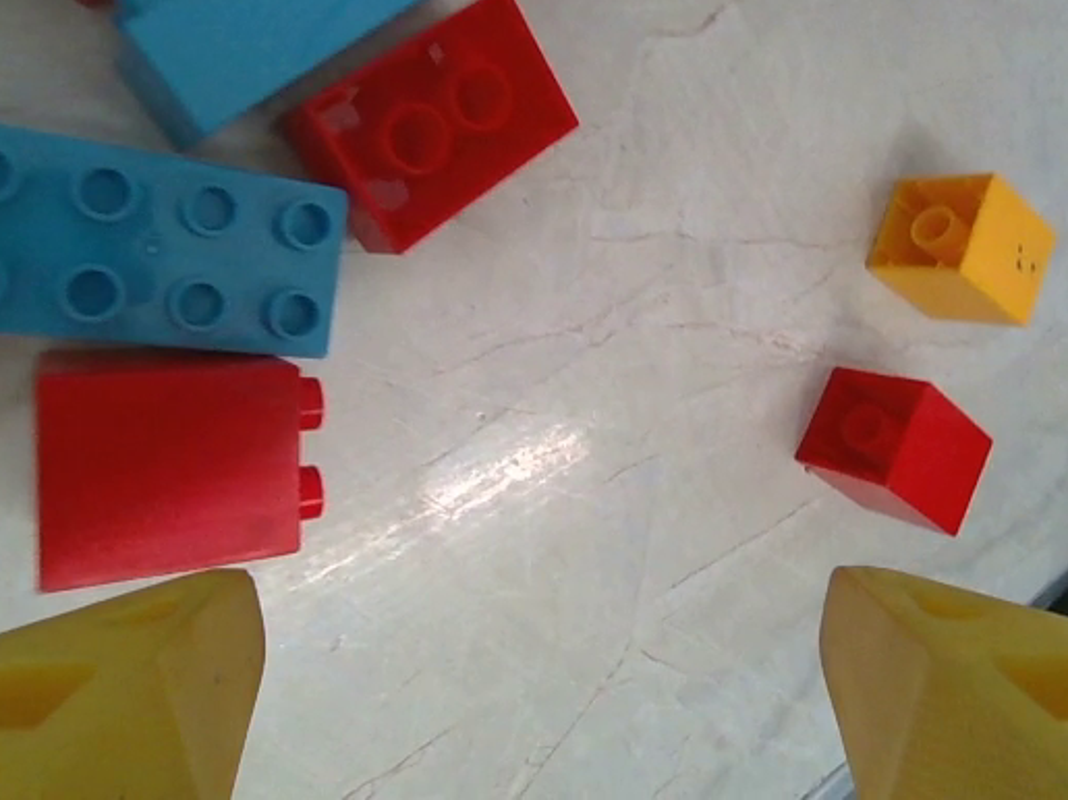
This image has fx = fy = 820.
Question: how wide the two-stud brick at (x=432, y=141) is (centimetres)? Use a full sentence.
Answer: The width across the two-stud brick at (x=432, y=141) works out to 3.2 cm.

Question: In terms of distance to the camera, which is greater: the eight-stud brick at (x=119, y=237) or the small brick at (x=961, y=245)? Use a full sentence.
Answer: Seen from the camera, of the eight-stud brick at (x=119, y=237) and the small brick at (x=961, y=245) the further one is the small brick.

